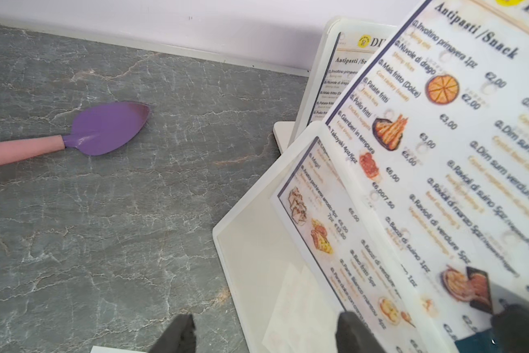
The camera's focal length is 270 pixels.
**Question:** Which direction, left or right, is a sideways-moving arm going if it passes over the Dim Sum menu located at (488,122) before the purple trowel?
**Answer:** left

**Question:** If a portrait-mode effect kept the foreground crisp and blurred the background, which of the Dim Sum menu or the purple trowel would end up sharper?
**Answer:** the Dim Sum menu

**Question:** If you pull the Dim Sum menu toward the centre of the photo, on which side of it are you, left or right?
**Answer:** left

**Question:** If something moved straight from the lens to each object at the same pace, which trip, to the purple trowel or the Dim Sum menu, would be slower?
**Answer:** the purple trowel

